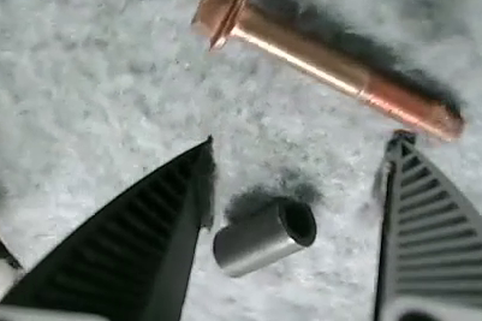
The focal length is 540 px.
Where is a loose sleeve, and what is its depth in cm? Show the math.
Location: (265, 233)
Opposite edges: (251, 209), (275, 261)
Size in pixels = sqrt((275 - 251)^2 + (261 - 209)^2) = 57 px
Physical size ≈ 1.8 cm
Depth = focal length * physical size / size in pixels = 540 * 1.8 / 57 = 17.1 cm
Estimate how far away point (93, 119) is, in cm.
17.3
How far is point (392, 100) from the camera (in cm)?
13.6
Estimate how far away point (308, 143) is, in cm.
15.5
